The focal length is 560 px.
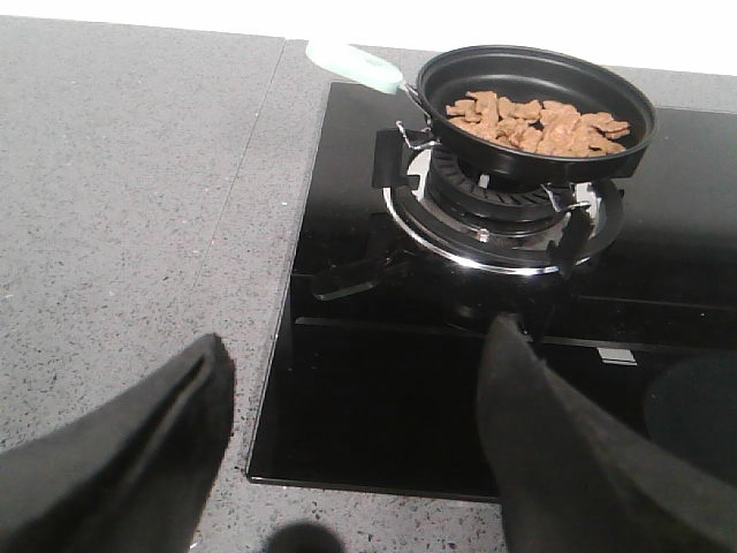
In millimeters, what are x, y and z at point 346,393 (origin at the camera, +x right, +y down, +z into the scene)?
(-13, 79, 314)

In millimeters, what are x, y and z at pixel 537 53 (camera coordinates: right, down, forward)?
(134, -158, 454)

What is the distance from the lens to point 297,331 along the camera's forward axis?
1.126 feet

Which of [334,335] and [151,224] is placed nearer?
[334,335]

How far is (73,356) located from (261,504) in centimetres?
14.3

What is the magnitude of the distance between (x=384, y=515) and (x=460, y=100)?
0.289 m

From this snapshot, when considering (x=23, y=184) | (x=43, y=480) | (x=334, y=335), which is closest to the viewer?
(x=43, y=480)

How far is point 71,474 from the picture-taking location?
0.066 meters

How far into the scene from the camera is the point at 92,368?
1.053 feet

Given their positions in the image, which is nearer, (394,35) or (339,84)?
(339,84)

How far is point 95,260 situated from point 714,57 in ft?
2.235

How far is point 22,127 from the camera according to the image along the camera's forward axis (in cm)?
48.9

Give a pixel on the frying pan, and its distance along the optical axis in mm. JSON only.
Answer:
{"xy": [534, 108], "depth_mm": 413}

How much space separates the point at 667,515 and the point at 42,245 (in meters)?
0.414

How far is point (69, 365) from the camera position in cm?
32.1

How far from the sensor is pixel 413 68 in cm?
61.6

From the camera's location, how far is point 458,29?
25.44 inches

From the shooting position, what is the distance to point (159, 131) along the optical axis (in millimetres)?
497
